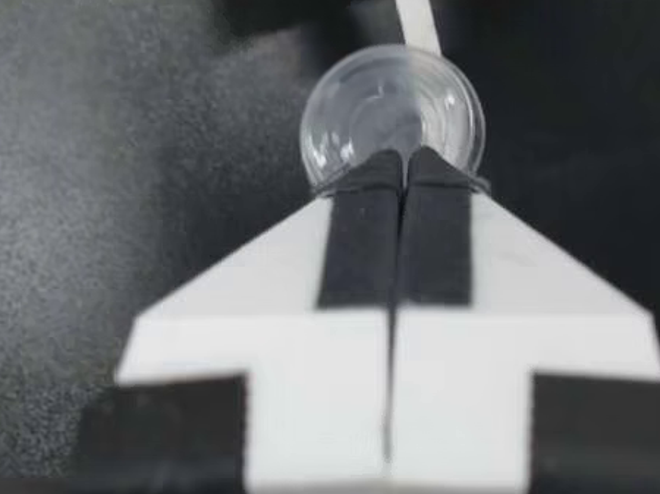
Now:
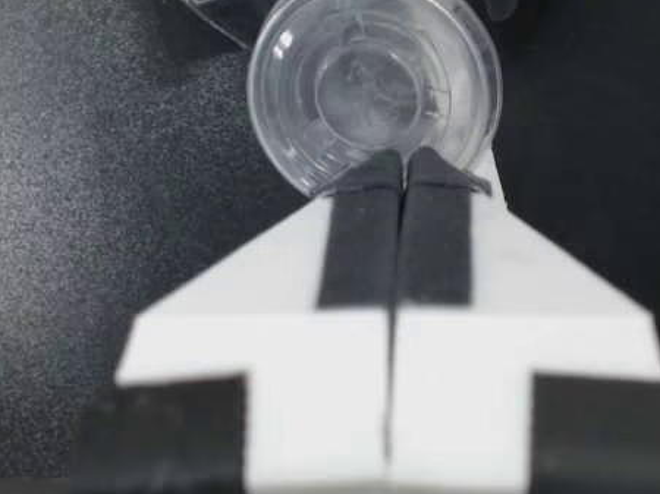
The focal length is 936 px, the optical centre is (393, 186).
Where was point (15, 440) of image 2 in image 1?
[84, 404]
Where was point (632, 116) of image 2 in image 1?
[578, 168]
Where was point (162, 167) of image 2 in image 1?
[213, 193]
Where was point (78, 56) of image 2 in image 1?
[150, 104]
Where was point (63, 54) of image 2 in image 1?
[138, 102]
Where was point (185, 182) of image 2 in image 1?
[231, 205]
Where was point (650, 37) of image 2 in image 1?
[593, 109]
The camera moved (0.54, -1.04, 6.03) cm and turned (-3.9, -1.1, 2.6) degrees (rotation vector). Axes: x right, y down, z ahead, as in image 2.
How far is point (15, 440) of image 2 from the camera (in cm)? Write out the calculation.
Match in image 1: (84, 404)
Lens distortion: small
Without the rotation = (84, 404) rotated by (3.9, 1.1, -2.6) degrees = (116, 350)
Shift in x = 116 - 15 = 101 px
Pixels from centre = 116 - 393 = -277 px
Depth = (focal length * move right - pixels from centre * move ahead) / shift = (936 * 0.54 - (-277) * 6.03) / 101 = (505.44 - (-1670.31)) / 101 = 2175.75 / 101 = 21.5 cm
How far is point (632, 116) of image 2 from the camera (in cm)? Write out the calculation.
Match in image 1: (578, 168)
Lens distortion: small
Without the rotation = (578, 168) rotated by (3.9, 1.1, -2.6) degrees = (595, 95)
Shift in x = 595 - 632 = -37 px
Pixels from centre = 595 - 393 = 202 px
Depth = (focal length * move right - pixels from centre * move ahead) / shift = (936 * 0.54 - 202 * 6.03) / (-37) = (505.44 - 1218.06) / (-37) = -712.62 / (-37) = 19.3 cm
